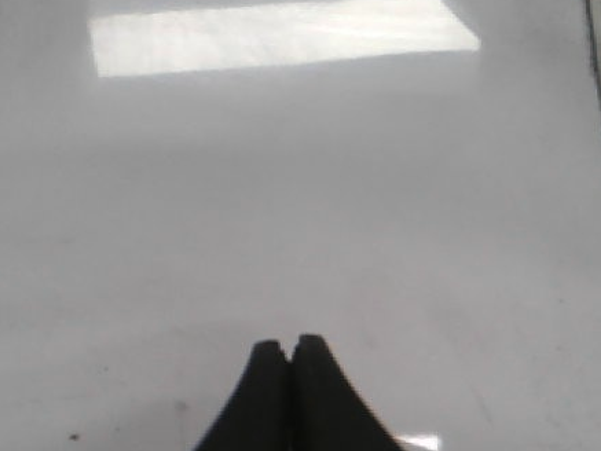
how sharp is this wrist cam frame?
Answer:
soft and blurry
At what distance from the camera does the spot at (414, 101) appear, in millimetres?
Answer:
Roughly 164 mm
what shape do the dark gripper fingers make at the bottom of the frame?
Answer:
pointed, roughly triangular
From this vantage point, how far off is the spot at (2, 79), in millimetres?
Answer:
Roughly 160 mm
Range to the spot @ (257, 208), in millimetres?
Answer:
Roughly 159 mm
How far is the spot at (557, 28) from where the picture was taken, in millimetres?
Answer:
Roughly 169 mm
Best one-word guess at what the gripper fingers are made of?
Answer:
Plastic
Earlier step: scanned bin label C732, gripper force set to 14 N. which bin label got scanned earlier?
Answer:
C732
